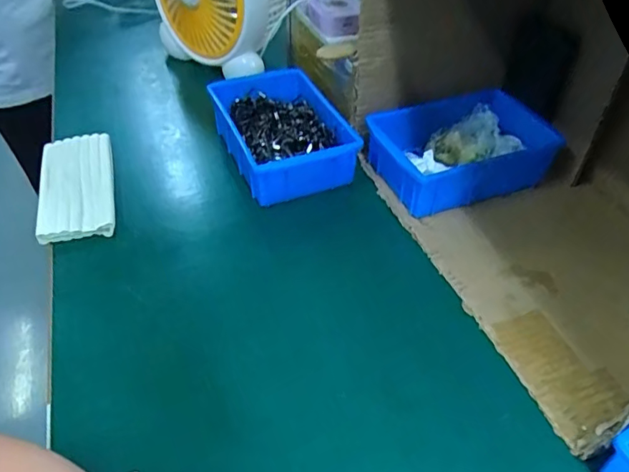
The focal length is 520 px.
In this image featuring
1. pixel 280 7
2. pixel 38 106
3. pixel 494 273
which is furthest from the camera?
pixel 38 106

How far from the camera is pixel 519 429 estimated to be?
0.420 m

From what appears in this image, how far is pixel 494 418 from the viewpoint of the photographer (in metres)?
0.429

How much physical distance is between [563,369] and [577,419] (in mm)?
46

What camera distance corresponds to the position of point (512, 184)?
61.6cm

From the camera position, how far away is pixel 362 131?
653 mm

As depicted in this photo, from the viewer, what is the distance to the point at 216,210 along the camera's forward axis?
2.019 ft

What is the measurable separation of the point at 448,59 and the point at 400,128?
0.097 meters

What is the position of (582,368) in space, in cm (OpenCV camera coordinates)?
(23.3, 11.6, 45.4)

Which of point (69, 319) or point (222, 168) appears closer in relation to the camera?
point (69, 319)

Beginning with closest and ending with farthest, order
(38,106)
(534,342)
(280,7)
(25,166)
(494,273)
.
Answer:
(534,342) < (494,273) < (280,7) < (38,106) < (25,166)

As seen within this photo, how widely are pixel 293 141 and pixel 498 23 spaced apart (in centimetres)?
27.5

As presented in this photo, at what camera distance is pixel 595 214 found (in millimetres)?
596

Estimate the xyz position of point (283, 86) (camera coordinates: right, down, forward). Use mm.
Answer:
(-42, -199, 696)

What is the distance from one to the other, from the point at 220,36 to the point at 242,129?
23.8 cm

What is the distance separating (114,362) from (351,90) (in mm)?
398

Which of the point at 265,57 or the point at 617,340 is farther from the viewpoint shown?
the point at 265,57

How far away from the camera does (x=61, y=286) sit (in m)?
0.518

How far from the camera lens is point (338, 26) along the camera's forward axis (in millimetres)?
683

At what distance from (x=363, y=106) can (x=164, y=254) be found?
0.296 meters

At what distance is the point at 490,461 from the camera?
0.409 meters

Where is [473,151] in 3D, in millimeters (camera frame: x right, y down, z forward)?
(192, -102, 630)

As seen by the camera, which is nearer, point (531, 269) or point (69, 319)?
point (69, 319)
